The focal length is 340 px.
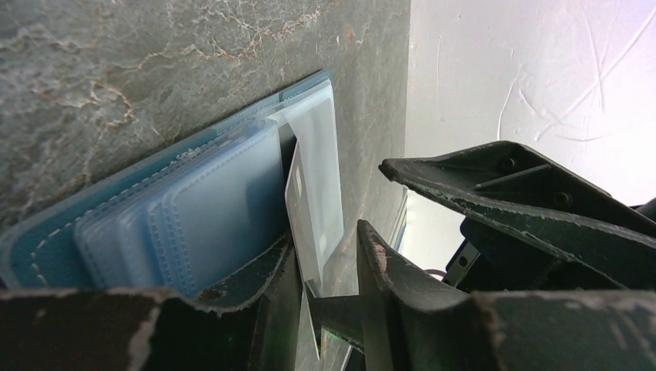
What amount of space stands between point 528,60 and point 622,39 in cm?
9.5

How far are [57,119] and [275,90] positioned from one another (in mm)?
84

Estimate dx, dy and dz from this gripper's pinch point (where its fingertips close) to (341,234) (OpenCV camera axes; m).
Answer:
(0.007, 0.014, 0.079)

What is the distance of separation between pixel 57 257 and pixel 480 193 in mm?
142

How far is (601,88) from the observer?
1.374 ft

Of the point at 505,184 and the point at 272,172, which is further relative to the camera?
the point at 505,184

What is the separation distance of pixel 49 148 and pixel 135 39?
0.103ft

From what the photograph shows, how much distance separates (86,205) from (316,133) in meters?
0.114

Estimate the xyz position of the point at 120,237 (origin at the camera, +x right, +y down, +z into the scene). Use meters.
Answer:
(-0.046, 0.011, 0.071)

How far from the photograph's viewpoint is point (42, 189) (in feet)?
0.207

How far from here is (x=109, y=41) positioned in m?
0.072

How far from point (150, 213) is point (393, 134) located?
13.71 inches

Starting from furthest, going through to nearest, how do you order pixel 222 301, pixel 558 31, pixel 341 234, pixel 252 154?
pixel 558 31 > pixel 341 234 > pixel 252 154 > pixel 222 301

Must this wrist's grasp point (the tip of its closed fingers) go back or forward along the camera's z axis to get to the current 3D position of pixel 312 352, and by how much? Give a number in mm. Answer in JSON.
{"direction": "forward", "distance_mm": 70}

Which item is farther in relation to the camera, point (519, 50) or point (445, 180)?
point (519, 50)

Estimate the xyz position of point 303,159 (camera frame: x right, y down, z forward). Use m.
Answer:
(-0.014, -0.013, 0.162)

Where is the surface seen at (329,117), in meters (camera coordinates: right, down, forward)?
(-0.002, -0.037, 0.182)

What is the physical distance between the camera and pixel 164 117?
88 millimetres

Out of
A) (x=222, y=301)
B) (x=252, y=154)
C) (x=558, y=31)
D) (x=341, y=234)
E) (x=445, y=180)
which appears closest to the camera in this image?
(x=222, y=301)

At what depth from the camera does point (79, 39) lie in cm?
6.6

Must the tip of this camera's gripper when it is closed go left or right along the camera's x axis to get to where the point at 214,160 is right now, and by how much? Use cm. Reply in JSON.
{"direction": "left", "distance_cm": 3.4}

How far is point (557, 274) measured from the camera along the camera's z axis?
6.28 inches

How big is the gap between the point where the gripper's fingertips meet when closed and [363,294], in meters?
0.041

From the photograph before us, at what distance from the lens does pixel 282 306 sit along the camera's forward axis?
3.34 inches

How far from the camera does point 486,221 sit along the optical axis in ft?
0.443

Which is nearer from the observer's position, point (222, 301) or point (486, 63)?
point (222, 301)

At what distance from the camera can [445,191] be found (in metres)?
0.135
